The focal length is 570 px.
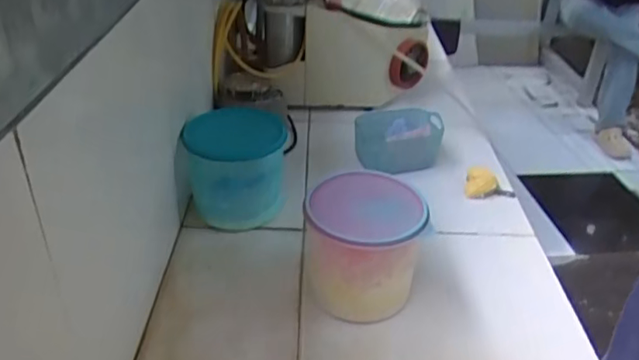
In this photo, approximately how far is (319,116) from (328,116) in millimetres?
23

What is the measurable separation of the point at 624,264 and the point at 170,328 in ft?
5.979

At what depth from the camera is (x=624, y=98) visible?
8.083ft

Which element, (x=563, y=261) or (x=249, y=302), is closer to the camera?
(x=249, y=302)

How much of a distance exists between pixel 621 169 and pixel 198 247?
7.042 ft

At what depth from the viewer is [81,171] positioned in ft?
3.468

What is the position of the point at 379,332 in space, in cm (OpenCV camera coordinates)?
(8.1, 20.6, 76.6)

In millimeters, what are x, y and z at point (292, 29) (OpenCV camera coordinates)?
(-62, -347, 1307)

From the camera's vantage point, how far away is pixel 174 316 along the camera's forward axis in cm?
77.0

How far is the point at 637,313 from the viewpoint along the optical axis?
1.135 feet

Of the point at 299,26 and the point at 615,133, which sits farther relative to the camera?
the point at 615,133

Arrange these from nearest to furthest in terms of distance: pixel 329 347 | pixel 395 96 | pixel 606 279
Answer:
pixel 329 347 → pixel 395 96 → pixel 606 279

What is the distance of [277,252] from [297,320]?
6.52 inches

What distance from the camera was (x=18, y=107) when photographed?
405 mm

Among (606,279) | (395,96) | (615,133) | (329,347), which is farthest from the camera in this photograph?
(615,133)

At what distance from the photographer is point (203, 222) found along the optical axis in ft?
3.243

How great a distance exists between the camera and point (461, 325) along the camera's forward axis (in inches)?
30.64

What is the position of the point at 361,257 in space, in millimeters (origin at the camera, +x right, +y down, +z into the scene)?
(55, 100, 731)

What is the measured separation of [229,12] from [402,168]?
0.604m

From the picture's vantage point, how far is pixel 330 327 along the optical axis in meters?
0.767

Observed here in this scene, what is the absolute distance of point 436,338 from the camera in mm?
761

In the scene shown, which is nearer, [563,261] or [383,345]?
[383,345]

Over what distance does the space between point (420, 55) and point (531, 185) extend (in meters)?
1.691
